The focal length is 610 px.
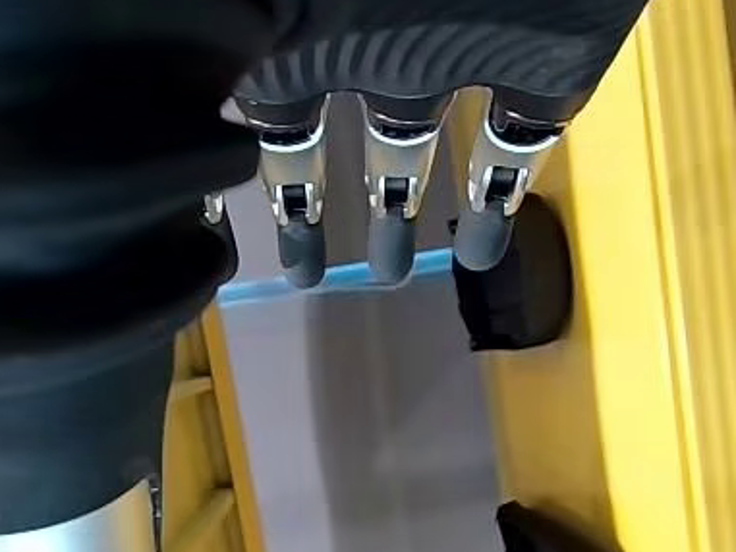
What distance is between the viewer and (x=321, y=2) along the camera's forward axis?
0.069m

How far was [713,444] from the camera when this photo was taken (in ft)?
0.917

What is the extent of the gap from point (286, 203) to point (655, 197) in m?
0.192

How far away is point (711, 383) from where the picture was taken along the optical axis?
28.0cm

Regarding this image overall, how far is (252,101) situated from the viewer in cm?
12.8

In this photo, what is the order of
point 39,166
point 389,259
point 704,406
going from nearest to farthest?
point 39,166, point 389,259, point 704,406

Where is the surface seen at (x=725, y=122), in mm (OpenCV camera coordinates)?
(160, -67, 291)

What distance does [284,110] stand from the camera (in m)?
0.141

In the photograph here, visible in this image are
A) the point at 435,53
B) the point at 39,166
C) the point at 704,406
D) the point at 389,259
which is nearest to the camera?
the point at 39,166

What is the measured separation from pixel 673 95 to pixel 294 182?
0.657ft

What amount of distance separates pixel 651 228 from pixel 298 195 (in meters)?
0.193

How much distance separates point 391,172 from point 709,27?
0.203 metres

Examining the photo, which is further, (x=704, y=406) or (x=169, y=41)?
(x=704, y=406)

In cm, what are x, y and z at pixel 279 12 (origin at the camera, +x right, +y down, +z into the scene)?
(-0.9, -2.5, 6.5)

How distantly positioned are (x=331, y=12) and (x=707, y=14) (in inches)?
11.05

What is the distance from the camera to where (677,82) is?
288 mm

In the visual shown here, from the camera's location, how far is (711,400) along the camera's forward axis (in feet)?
0.918

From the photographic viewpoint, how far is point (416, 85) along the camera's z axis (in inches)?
3.91

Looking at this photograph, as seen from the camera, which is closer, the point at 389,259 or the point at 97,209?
the point at 97,209

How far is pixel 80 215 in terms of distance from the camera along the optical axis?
53mm

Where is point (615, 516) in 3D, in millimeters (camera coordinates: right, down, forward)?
(155, 150, 365)

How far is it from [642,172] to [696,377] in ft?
0.321

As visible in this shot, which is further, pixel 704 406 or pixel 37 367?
pixel 704 406
